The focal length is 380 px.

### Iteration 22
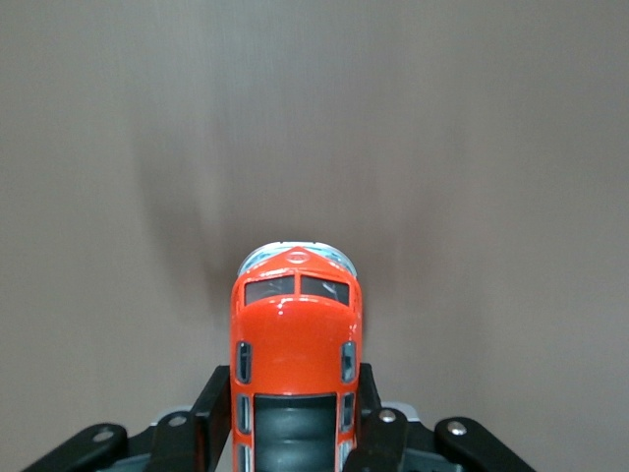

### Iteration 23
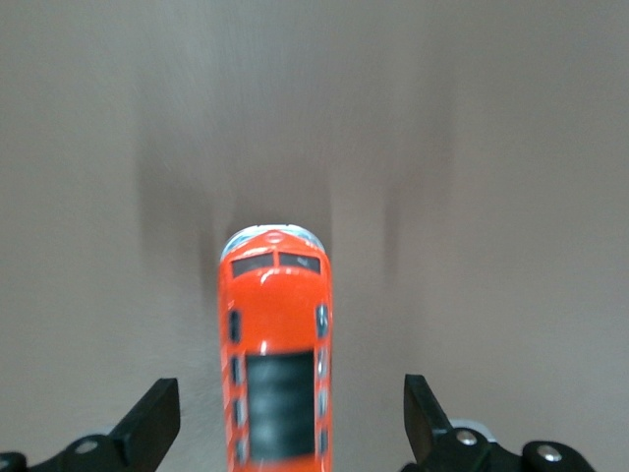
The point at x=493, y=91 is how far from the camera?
20.0 centimetres or so.

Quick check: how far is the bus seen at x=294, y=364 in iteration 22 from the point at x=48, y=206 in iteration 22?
roughly 12.5 centimetres

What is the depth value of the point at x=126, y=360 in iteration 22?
Depth: 17.1 centimetres.

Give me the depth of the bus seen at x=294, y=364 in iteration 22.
Looks like 12.3 centimetres.

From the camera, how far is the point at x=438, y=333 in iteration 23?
That's 21.6 centimetres.

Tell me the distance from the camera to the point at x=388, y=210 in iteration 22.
It's roughly 17.0 centimetres from the lens.

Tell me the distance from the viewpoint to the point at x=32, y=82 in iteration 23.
Around 16.6 centimetres.

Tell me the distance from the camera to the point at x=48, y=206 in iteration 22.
I'd estimate 16.0 centimetres.

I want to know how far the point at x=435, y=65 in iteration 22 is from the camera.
Maybe 16.3 centimetres.

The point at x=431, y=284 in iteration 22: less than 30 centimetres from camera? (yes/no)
yes

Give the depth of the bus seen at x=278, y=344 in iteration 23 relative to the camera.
Around 14.6 centimetres.

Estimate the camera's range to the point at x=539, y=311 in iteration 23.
Depth: 22.5 centimetres.

